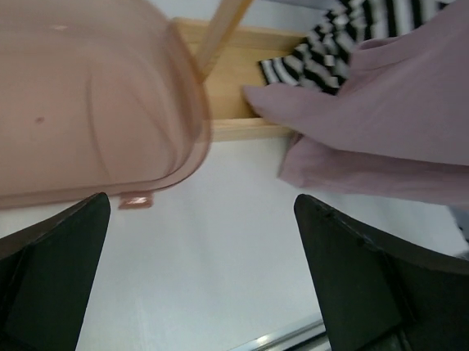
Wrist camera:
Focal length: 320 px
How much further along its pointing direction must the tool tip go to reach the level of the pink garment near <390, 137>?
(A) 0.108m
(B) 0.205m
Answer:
B
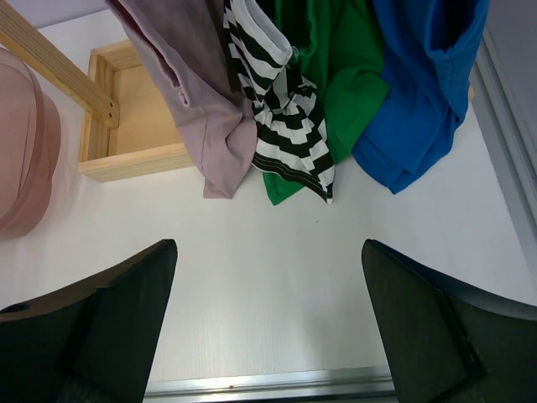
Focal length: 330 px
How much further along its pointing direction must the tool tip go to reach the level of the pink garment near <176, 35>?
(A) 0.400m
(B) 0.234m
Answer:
B
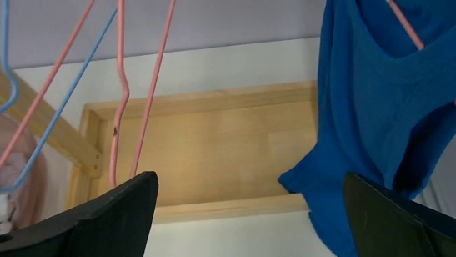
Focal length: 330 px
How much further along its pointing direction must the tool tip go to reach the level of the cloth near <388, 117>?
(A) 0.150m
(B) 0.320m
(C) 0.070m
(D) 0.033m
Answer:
A
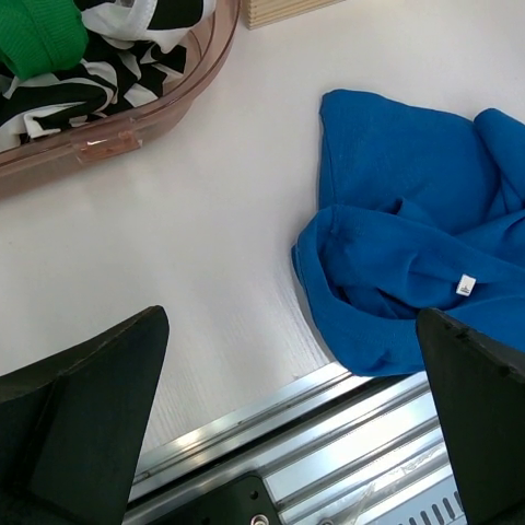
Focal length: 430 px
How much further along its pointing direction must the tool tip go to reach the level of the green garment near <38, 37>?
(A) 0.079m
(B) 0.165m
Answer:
B
